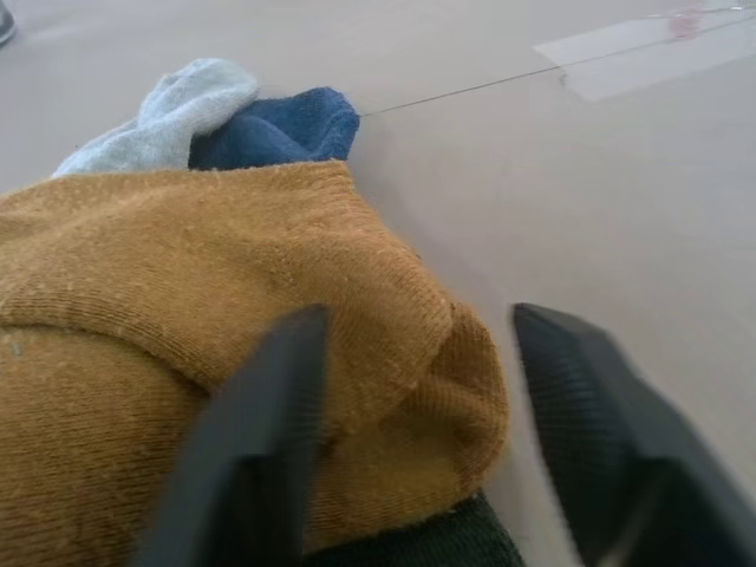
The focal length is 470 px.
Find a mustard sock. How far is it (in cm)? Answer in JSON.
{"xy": [238, 272], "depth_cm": 11.2}
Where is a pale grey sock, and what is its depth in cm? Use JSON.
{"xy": [178, 112], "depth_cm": 18.9}
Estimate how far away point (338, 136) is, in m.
0.194
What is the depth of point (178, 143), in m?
0.179
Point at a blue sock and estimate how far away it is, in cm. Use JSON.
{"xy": [285, 129], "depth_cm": 20.3}
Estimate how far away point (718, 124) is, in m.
0.185
